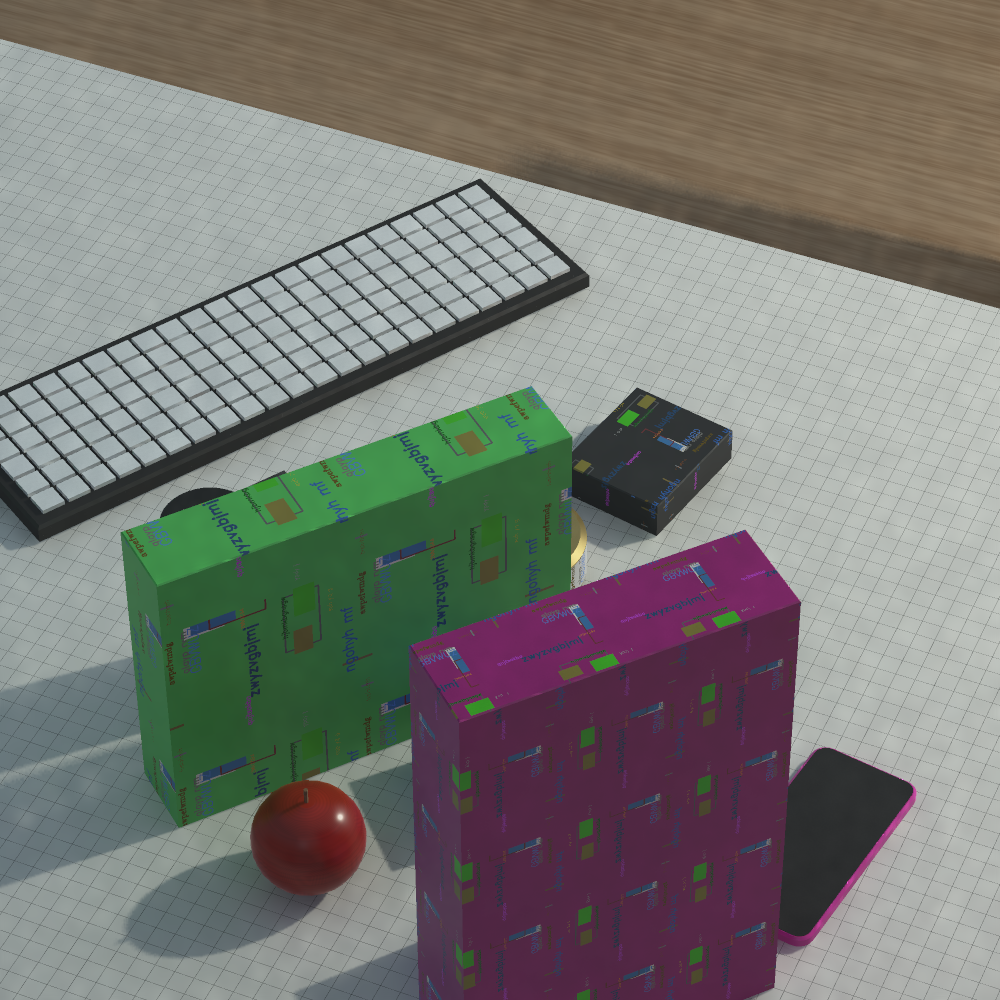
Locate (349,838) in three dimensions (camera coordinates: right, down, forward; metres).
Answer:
(-0.086, 0.194, 2.212)

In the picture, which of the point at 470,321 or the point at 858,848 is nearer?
the point at 858,848

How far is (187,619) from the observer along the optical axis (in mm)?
2172

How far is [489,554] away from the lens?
7.420ft

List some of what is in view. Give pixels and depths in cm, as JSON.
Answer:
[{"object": "phone", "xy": [833, 835], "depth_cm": 226.4}]

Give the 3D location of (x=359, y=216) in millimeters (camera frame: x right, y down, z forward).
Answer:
(-98, -198, 2697)

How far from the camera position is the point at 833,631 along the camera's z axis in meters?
2.398

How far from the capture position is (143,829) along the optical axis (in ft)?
7.485

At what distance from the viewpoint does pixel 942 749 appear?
7.628 feet

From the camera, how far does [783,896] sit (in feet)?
7.317

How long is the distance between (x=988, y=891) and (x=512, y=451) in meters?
0.378

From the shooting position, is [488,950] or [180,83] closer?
[488,950]

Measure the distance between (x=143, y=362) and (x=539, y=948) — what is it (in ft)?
2.127

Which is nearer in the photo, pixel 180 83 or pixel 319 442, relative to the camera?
pixel 319 442

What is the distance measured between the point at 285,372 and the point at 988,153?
60.14 inches

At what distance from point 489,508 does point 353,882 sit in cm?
23.3

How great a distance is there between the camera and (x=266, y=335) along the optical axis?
2581mm

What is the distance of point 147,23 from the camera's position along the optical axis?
408.2 centimetres
